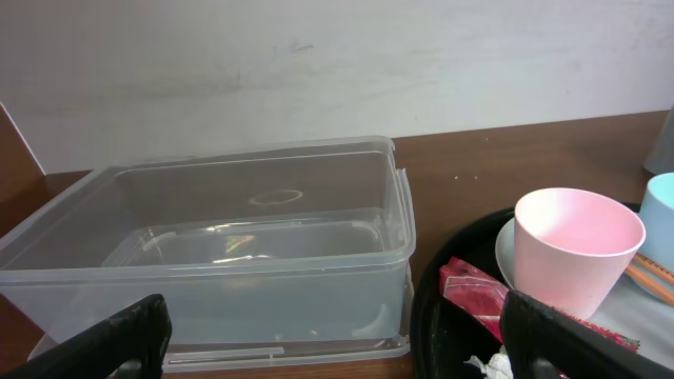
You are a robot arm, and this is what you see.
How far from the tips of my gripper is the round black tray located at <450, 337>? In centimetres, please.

It measures 21 cm.

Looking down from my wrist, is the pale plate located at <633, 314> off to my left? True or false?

false

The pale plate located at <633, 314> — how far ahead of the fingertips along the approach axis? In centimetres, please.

Estimated 13 cm.

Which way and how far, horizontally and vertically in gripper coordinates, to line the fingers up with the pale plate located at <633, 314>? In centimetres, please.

The in-plane displacement from the gripper axis to the pale plate located at <633, 314> amounts to 23 cm to the right and 13 cm down.

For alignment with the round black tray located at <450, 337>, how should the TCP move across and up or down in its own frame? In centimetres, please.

It's 9 cm to the right and 15 cm down.

